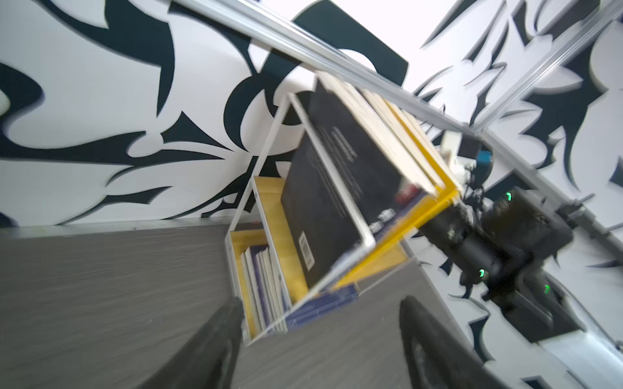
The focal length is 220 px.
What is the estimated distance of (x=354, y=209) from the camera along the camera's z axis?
0.193 m

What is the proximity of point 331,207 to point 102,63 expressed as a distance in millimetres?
311

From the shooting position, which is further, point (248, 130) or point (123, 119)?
point (248, 130)

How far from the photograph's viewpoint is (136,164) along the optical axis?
36.2 cm

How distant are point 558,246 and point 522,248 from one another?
3.1 centimetres

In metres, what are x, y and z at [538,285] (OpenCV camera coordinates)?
(0.257, 0.110, 0.256)

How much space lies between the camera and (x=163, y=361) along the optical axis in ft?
1.072

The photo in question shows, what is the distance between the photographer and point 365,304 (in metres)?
0.591

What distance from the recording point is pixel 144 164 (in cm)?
36.7

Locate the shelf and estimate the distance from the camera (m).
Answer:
(269, 188), 0.370 m

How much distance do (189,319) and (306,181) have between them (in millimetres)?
319

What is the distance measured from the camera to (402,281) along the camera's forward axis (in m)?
0.728

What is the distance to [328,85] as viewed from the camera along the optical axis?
0.688 feet

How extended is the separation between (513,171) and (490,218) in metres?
0.586

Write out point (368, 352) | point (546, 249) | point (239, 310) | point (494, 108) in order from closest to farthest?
point (239, 310) < point (546, 249) < point (368, 352) < point (494, 108)

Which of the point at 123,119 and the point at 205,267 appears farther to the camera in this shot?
the point at 205,267

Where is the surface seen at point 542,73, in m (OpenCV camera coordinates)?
(0.655, -0.311, 0.639)

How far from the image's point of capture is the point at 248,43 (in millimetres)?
300
